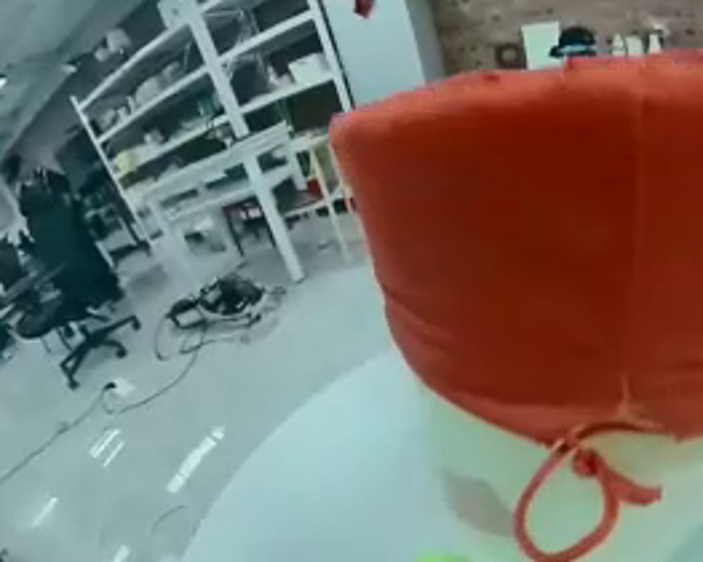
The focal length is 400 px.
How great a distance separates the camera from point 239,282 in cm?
222.5

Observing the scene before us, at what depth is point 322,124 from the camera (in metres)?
3.39

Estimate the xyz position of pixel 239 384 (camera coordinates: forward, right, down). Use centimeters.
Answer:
(155.4, -45.3, 39.1)

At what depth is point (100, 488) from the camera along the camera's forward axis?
4.132 ft

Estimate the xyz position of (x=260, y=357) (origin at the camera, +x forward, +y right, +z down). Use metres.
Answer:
(1.683, -0.388, 0.308)

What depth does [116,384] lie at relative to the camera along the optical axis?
6.306 feet

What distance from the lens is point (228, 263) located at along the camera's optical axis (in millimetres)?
3031

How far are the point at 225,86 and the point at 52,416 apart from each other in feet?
8.21

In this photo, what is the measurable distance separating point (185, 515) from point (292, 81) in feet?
9.13

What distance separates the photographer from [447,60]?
287.9 cm

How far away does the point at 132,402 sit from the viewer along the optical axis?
1723 mm

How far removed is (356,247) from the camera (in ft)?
8.12

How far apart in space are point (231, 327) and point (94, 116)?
3.40m

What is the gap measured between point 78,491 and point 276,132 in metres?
1.93

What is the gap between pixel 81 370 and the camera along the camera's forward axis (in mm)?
2338

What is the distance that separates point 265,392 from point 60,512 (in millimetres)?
955

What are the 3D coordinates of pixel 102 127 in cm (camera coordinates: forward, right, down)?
(391.1, -244.7, -166.5)
